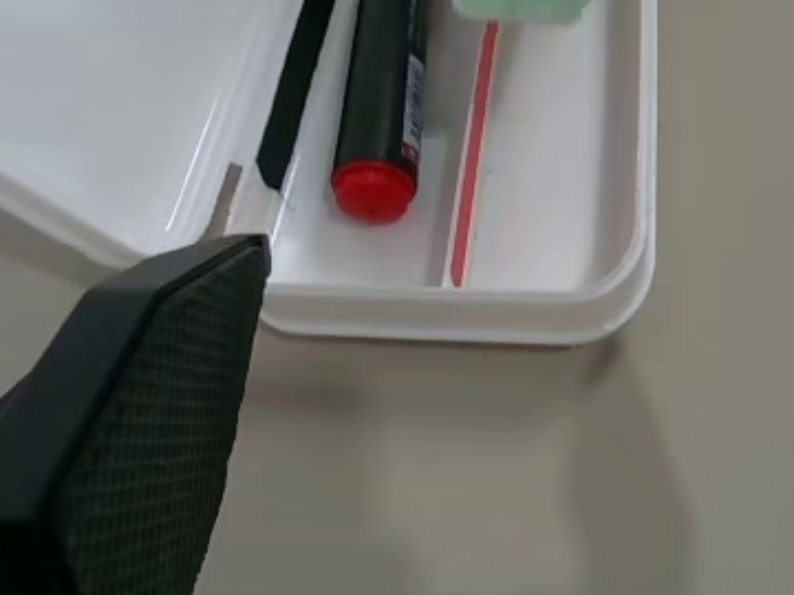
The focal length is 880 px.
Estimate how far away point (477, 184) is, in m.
0.200
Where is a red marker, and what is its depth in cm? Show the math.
Location: (384, 34)
Endpoints: (356, 29), (426, 38)
Apparent span = √((426 - 356)² + (38 - 29)²) = 71 px
True span ≈ 1.7 cm
Depth = focal length × true span / apparent span = 880 × 1.7 / 71 = 21.1 cm
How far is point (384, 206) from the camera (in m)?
0.192
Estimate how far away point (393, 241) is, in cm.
19.5
